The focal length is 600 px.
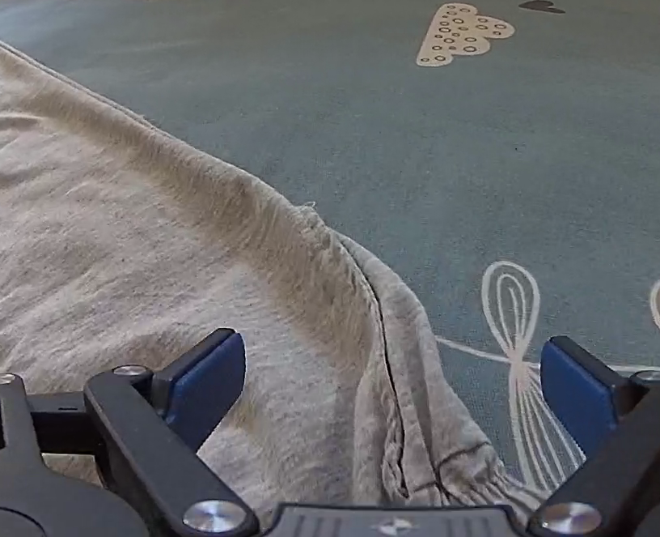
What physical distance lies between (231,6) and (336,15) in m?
0.124

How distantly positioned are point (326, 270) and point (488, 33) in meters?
0.302

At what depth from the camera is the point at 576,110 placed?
34.8cm

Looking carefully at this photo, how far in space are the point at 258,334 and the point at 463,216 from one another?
4.68 inches

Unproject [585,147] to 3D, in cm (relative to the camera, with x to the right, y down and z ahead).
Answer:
(14.5, -6.7, 31.8)

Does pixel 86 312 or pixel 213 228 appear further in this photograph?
pixel 213 228

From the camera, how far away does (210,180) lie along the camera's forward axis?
0.299 meters

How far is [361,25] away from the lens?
1.541ft

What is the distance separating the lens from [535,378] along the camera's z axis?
217 millimetres

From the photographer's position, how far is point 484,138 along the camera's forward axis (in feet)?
1.092

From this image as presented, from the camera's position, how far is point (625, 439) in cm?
7.1

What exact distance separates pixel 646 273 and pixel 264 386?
0.174 metres

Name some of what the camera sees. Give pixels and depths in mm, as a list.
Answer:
- blue flowered bed sheet (657,132): 323 mm
- sweatpants (51,214): 315 mm

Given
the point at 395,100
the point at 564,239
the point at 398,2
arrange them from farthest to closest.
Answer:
the point at 398,2, the point at 395,100, the point at 564,239

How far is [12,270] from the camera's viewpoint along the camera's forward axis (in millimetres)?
282

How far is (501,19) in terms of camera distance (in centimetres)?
46.2

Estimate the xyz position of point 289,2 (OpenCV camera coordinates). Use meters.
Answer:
(-0.042, -0.252, 0.539)

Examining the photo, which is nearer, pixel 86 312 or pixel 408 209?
pixel 86 312
